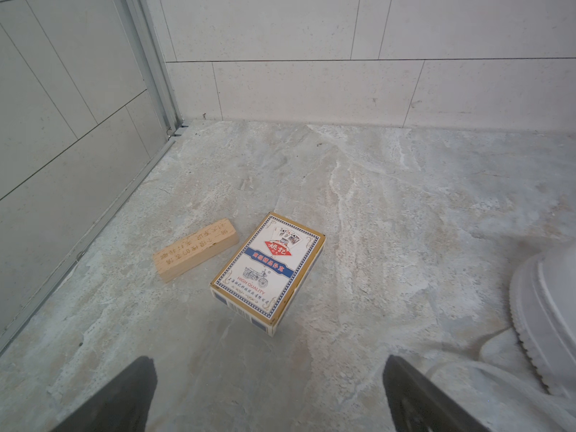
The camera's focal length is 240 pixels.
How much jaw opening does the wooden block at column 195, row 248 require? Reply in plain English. The wooden block at column 195, row 248 is approximately 2.8 centimetres in width.
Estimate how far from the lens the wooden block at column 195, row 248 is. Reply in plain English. The distance between the camera and the wooden block at column 195, row 248 comes out to 21.9 centimetres.
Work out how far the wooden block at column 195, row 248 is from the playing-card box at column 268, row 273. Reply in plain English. The direct distance between the wooden block at column 195, row 248 and the playing-card box at column 268, row 273 works out to 7.4 centimetres.
